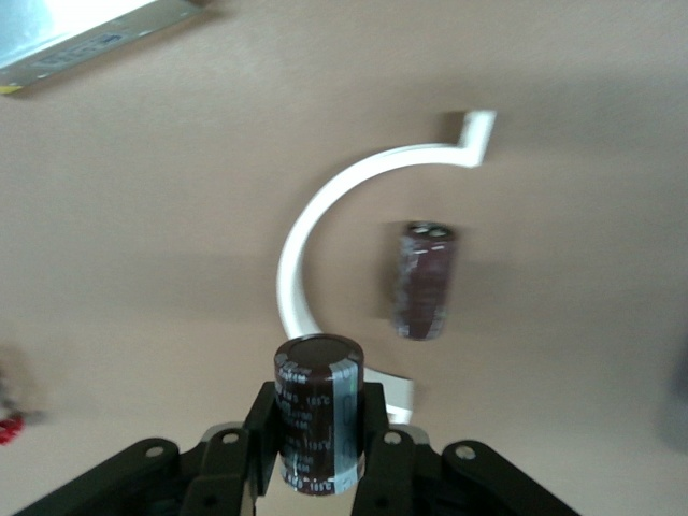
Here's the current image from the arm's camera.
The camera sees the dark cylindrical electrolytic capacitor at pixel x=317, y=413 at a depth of 12.6 centimetres.
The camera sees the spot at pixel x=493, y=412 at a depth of 28.4 centimetres.
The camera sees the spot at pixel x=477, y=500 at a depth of 9.8 centimetres.
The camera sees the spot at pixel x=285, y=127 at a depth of 22.1 centimetres.
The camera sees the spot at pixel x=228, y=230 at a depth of 24.8 centimetres.
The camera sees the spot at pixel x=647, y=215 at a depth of 22.2 centimetres.
